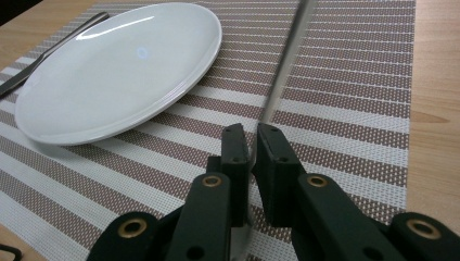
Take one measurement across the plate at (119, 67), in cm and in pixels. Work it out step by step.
Actual span ≈ 19.1 cm
Edge pixels: (17, 124), (219, 23)
Apparent span = √((219 − 17)² + (124 − 23)²) = 226 px
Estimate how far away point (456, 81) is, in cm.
14.5
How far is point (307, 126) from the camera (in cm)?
14.8
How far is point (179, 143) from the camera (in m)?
0.16
